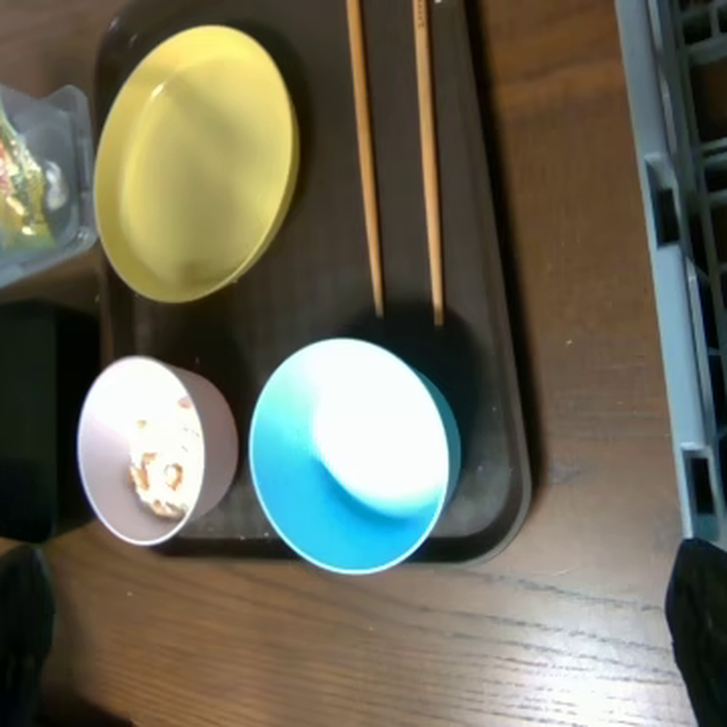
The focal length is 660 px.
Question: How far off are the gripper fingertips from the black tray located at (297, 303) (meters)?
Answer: It's 0.323 meters.

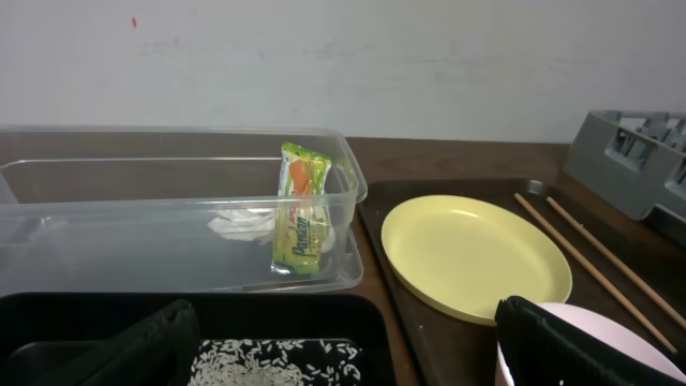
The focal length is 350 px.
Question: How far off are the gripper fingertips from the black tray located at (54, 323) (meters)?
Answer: It's 0.254 meters.

